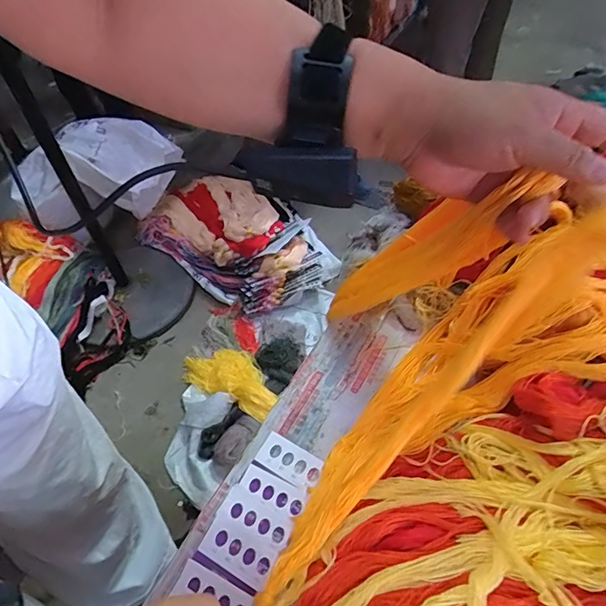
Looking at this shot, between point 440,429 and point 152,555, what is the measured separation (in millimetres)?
623

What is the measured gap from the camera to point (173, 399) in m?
1.139

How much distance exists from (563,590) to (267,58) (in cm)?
37.5

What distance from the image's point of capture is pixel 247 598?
324 mm

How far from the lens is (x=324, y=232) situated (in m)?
1.386

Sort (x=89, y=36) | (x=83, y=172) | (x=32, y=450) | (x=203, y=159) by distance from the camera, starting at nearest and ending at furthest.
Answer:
(x=89, y=36) → (x=32, y=450) → (x=83, y=172) → (x=203, y=159)

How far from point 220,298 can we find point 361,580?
1.067 meters

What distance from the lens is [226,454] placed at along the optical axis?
38.05 inches

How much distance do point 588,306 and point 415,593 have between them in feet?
0.830

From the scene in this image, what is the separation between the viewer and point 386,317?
494 mm

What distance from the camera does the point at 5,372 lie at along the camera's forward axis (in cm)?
38.9

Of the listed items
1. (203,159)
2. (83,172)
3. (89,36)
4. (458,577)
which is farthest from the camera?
(203,159)

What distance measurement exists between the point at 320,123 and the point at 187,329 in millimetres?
1079

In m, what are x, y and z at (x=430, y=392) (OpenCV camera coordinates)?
(0.087, 0.061, 0.300)

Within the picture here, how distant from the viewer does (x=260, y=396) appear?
40.41 inches

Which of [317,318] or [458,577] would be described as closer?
[458,577]

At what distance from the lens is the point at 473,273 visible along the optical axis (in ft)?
1.510

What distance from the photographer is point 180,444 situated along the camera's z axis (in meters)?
1.054

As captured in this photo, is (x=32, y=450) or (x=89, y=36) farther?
(x=32, y=450)

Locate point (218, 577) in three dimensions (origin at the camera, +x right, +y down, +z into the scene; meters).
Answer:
(-0.064, 0.209, 0.333)

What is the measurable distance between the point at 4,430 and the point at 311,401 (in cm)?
30.2

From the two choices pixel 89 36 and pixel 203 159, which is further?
pixel 203 159

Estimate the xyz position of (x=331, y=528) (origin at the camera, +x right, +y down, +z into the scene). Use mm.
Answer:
(20, 163, 317)
